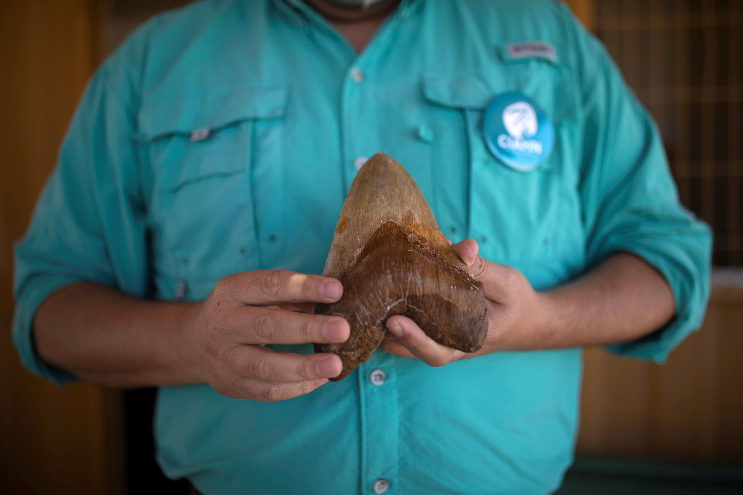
Q: Tell me the distance between the blue round pin badge at pixel (518, 131) and the chest pocket at pixel (213, 185).
A: Estimated: 25.1 cm.
Q: Determine the physical width of the blue round pin badge.
A: About 6.7 cm across.
Q: Please estimate the real-world length of the chest pocket at pixel (213, 185), taking its longest visible dimension.
A: Approximately 16.7 cm.
